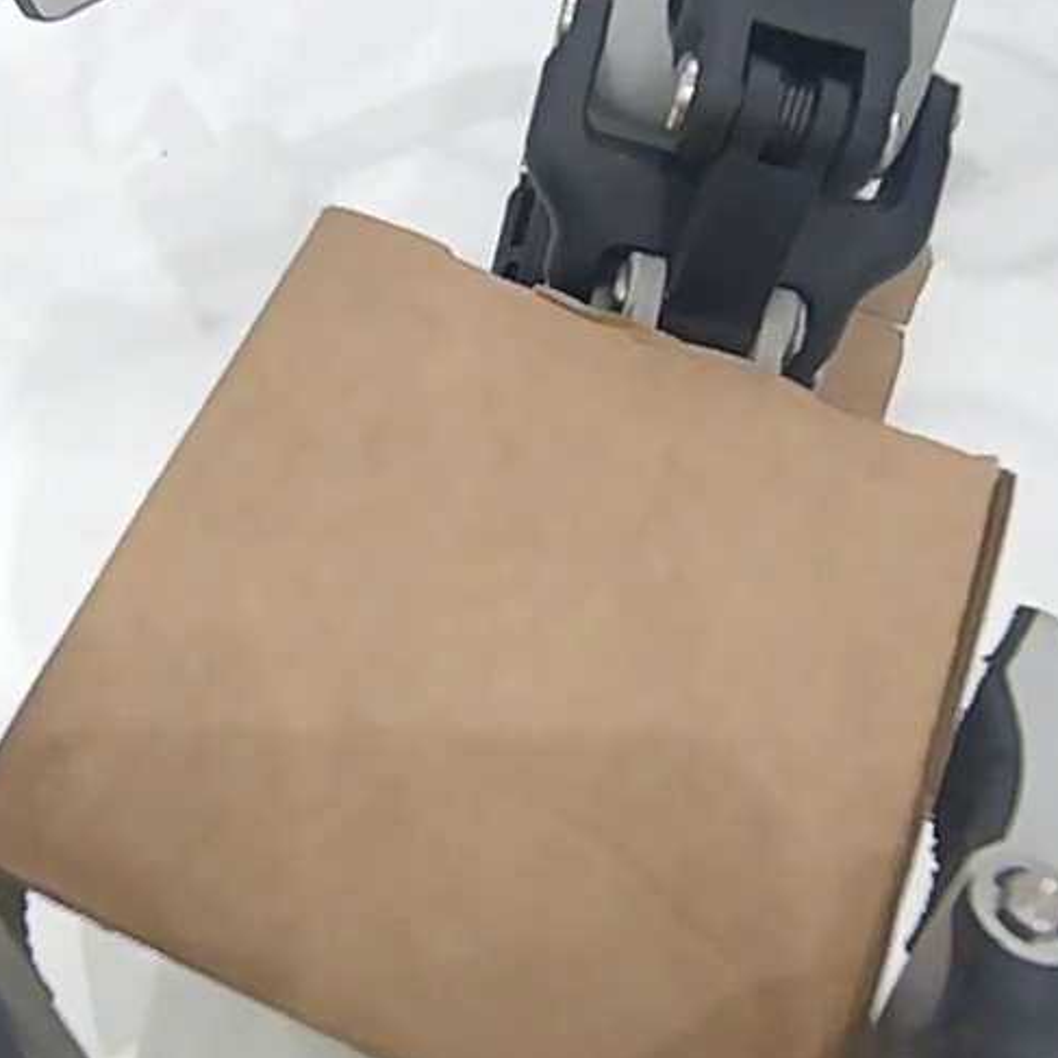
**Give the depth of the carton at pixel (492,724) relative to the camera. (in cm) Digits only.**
9.5

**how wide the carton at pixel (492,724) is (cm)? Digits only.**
8.0

